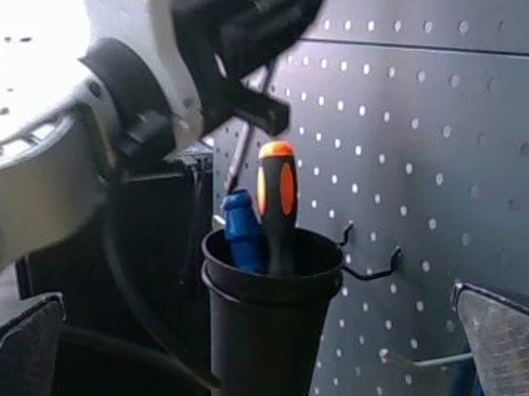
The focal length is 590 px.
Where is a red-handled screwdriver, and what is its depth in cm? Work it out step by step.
Position in the image: (277, 183)
Endpoints: (259, 208), (296, 208)
Apparent size = 296 - 259 = 37 px
Real size ≈ 2.3 cm
Depth = focal length * real size / apparent size = 590 * 2.3 / 37 = 36.7 cm
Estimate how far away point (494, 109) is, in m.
0.250
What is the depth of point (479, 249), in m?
0.269
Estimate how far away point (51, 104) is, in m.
0.204
